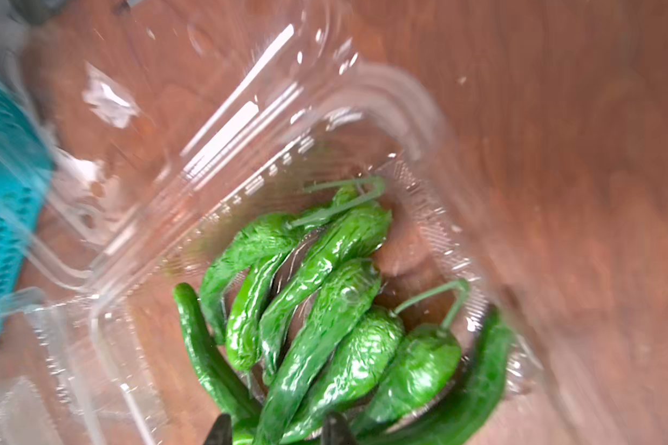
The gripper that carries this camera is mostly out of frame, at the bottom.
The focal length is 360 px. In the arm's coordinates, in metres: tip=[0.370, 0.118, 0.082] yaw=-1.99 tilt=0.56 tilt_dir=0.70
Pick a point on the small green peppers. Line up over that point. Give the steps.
Small green peppers: pixel (319, 314)
Spot straight below the gripper: (355, 347)
Error right in the picture ≈ -0.014 m
Error up in the picture ≈ 0.011 m
Picture right, in the arm's axes = (cos(yaw), sin(yaw)) = (cos(-1.99), sin(-1.99)) = (-0.407, -0.913)
Picture up, in the arm's axes = (-sin(yaw), cos(yaw)) = (0.913, -0.407)
Move = error right × picture right + error up × picture up = -0.014 × (-0.407, -0.913) + 0.011 × (0.913, -0.407) = (0.016, 0.008) m
Goal = tip + move = (0.370, 0.118) + (0.016, 0.008) = (0.386, 0.126) m
Length of the move = √(0.016² + 0.008²) = 0.018 m
Lined up to begin with (within 0.02 m)? 0.018 < 0.02, so yes
